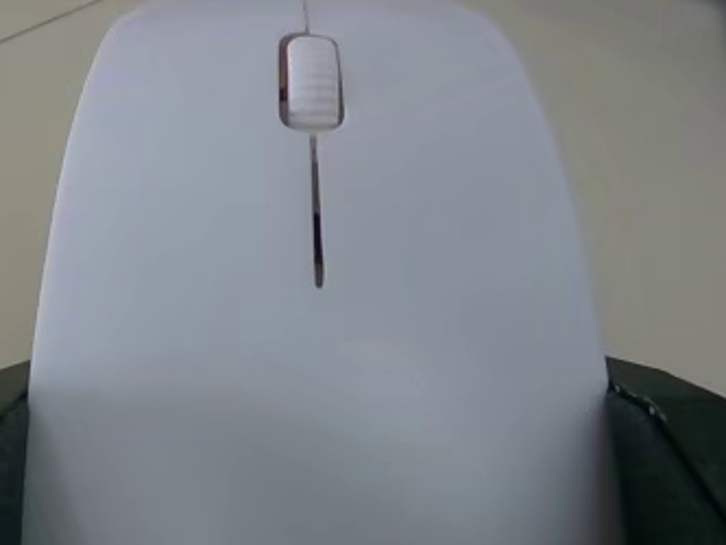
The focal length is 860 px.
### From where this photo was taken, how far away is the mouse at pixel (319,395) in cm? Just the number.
7.9

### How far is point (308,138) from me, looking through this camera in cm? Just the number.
9.7

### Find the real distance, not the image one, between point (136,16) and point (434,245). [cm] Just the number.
5.4

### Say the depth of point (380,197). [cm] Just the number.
9.3

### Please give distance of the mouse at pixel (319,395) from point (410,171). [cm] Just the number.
3.0

